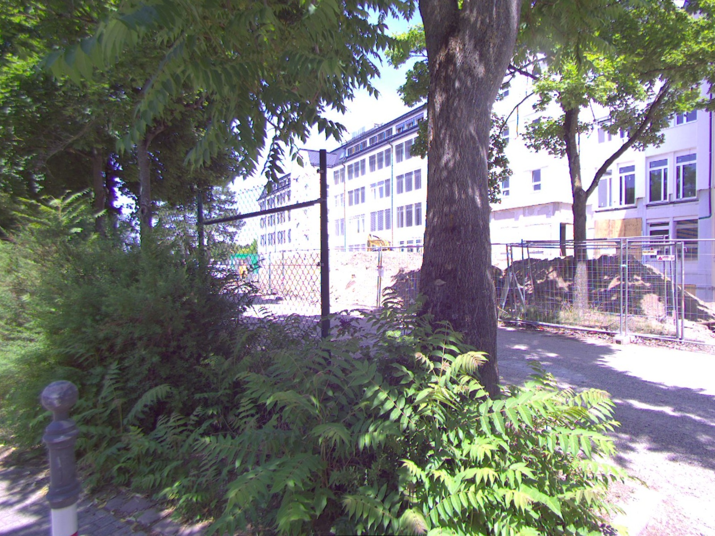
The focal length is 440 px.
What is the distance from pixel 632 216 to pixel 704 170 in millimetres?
5007

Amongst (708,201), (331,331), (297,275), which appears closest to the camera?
(331,331)

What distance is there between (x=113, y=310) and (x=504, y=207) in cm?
3673

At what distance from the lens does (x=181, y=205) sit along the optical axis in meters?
18.0

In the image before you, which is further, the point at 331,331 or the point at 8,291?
the point at 331,331

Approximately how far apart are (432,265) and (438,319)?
0.33m

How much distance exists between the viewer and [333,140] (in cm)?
208

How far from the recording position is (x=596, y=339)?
8587 mm

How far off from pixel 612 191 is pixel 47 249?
35.4m

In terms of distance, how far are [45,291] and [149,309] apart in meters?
1.00

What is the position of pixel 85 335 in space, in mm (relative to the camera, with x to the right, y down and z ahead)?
(-2071, 494, 3442)

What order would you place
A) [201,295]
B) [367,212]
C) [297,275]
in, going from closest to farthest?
[201,295] → [297,275] → [367,212]

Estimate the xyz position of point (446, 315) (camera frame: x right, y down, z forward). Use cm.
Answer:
(55, 28, 270)

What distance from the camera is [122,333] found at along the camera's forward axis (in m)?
3.44

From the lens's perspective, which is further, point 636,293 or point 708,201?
point 708,201

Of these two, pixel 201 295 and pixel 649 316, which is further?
pixel 649 316

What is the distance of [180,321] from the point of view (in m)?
3.73

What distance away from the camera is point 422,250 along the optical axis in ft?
9.52

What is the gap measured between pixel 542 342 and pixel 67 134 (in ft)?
29.7

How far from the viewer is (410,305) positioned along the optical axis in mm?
2625

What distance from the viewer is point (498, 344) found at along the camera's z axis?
26.8 ft

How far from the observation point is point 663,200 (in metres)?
29.0

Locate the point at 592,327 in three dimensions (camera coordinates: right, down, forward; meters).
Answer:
(5.12, 1.25, 9.38)
